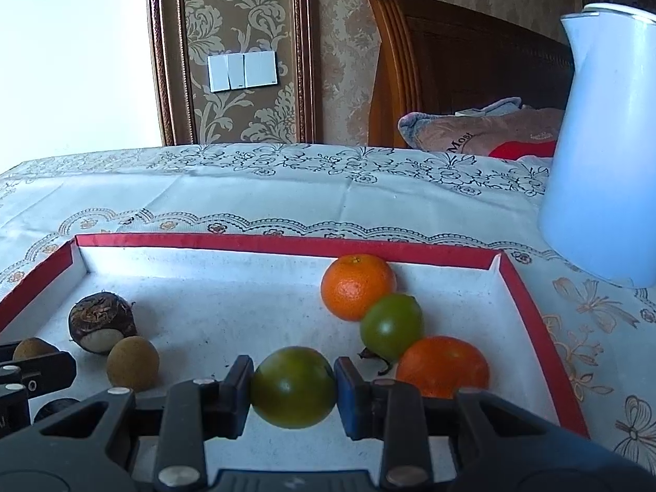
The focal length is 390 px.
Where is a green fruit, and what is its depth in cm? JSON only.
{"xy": [294, 387], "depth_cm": 12.0}
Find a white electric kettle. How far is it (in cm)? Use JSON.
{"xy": [619, 190], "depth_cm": 22.6}
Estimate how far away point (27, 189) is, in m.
0.50
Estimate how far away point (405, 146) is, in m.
1.06
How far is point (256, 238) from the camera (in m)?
0.26
